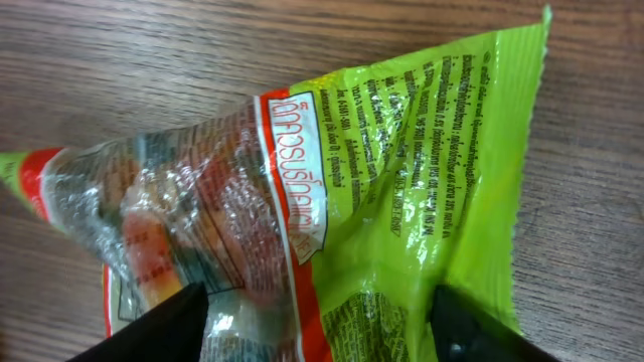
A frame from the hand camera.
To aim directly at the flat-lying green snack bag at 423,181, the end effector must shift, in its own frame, up.
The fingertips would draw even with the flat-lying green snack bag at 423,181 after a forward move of 1.2cm.
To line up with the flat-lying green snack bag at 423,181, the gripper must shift right.
